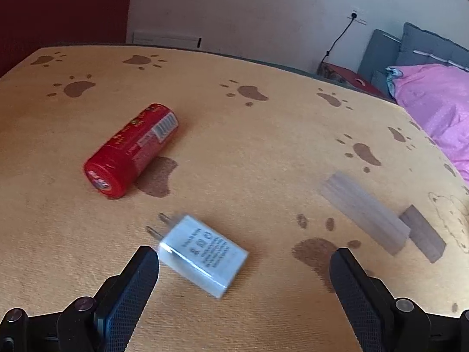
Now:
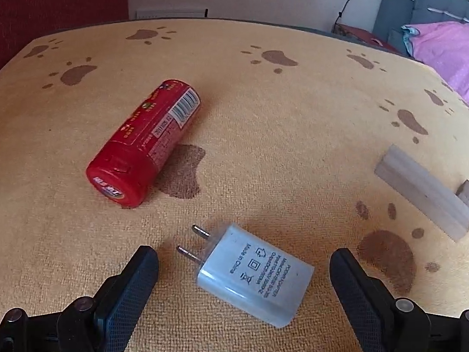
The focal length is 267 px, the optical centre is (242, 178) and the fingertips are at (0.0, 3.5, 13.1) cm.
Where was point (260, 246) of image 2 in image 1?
[208, 231]
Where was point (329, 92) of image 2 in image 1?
[291, 125]
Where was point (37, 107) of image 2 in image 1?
[42, 111]
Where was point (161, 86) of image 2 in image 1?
[147, 108]
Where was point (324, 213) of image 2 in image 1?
[267, 219]
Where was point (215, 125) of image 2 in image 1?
[188, 144]
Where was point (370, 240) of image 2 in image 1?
[305, 244]
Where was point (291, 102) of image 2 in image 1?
[255, 131]
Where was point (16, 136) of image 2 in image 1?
[21, 133]
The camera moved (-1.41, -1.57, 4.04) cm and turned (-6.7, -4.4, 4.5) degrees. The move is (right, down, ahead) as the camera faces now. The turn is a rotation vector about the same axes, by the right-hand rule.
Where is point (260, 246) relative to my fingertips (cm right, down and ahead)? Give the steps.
In image 1: (208, 231)
Lens distortion: small
Without the rotation = (208, 231) rotated by (6.7, 4.4, -4.5) degrees = (232, 201)
Shift in y = 201 − 246 = -45 px
Pixels from centre = 201 − 178 = 23 px
Depth = (focal length × move down − pixels from centre × move ahead) / shift = (267 × (-1.57) − 23 × 4.04) / (-45) = (-419.19 − 92.92) / (-45) = -512.11 / (-45) = 11.4 cm
Right of the camera = (x − centre x) × depth / focal length = (260 − 242) × 11.4 / 267 = 0.8 cm
Down from the camera = (y − centre y) × depth / focal length = (246 − 178) × 11.4 / 267 = 2.9 cm
From the fingertips = (right, down, depth) − fingertips = (0.8, 2.9, 11.4) − (0.0, 3.5, 13.1) = (0.8, -0.6, -1.7) cm
If I closed now, would that point be between the fingertips? yes
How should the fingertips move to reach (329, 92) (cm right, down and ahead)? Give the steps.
In image 1: (291, 125)
Lens distortion: too large to triangulate
Depth by eye ≈ 24.9 cm
Right of the camera ≈ 8.8 cm
Down from the camera ≈ -8.6 cm
From the fingertips = (right, down, depth) − fingertips = (8.8, -8.6, 24.9) − (0.0, 3.5, 13.1) = (8.8, -12.1, 11.8) cm
If I closed now, would that point be between the fingertips? no
